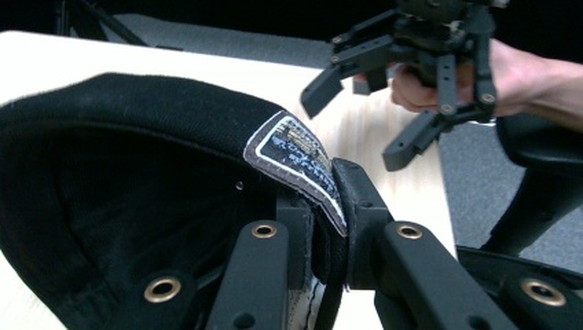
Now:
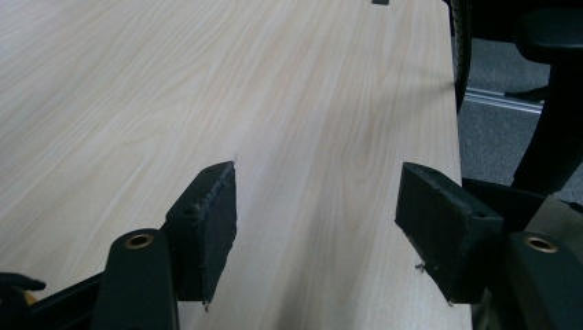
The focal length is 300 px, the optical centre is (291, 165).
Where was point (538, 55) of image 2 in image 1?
[519, 162]
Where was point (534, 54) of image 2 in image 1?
[516, 160]
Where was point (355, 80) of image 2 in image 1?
hidden
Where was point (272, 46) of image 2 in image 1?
hidden
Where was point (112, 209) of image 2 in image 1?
out of view
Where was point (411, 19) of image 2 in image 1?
[396, 117]
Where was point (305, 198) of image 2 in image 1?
out of view
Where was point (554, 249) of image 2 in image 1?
on the gripper
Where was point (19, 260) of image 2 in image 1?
out of view
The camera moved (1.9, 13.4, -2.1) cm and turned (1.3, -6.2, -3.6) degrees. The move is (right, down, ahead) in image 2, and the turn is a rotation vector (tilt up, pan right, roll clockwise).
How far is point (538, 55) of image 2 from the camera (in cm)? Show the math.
In image 1: (519, 162)
Lens distortion: small
Corrected for the turn = (519, 162) rotated by (-1.3, 6.2, 3.6) degrees = (575, 186)
Disparity in y = 186 − 55 = 131 px
Pixels from centre = 186 − 165 = 21 px
Depth = (focal length × move down − pixels from centre × move ahead) / disparity = (300 × 13.4 − 21 × (-2.1)) / 131 = (4020 − (-44.1)) / 131 = 4064.1 / 131 = 31.0 cm
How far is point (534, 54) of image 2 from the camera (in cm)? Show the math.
In image 1: (516, 160)
Lens distortion: small
Corrected for the turn = (516, 160) rotated by (-1.3, 6.2, 3.6) degrees = (571, 183)
Disparity in y = 183 − 54 = 129 px
Pixels from centre = 183 − 165 = 18 px
Depth = (focal length × move down − pixels from centre × move ahead) / disparity = (300 × 13.4 − 18 × (-2.1)) / 129 = (4020 − (-37.8)) / 129 = 4057.8 / 129 = 31.5 cm
